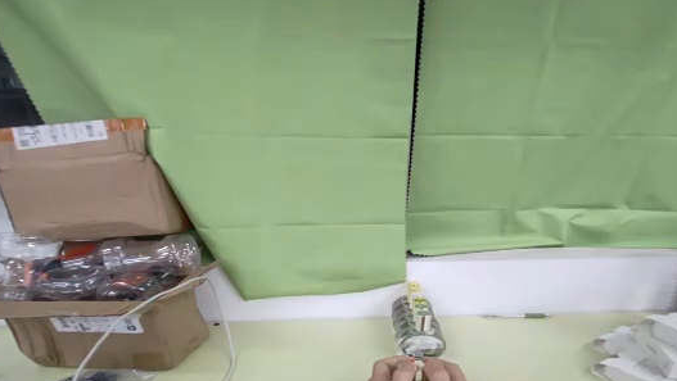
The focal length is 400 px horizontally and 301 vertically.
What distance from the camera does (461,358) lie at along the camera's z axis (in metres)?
0.563

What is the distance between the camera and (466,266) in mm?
671

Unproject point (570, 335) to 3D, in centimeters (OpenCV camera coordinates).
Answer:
(39.2, 32.1, 61.2)

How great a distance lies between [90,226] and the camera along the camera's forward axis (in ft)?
1.898

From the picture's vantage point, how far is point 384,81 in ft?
2.182

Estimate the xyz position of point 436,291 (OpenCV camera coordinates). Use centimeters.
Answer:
(17.7, 23.9, 67.7)

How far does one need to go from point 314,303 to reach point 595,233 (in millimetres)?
589

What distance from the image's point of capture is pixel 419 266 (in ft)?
2.193

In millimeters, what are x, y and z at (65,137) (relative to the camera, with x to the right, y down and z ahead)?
(-376, -90, 600)

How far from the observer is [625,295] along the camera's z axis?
0.696m

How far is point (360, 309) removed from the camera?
67.4 cm

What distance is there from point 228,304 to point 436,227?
43.3 centimetres

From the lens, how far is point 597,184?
759 millimetres

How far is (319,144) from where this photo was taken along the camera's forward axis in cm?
66.2
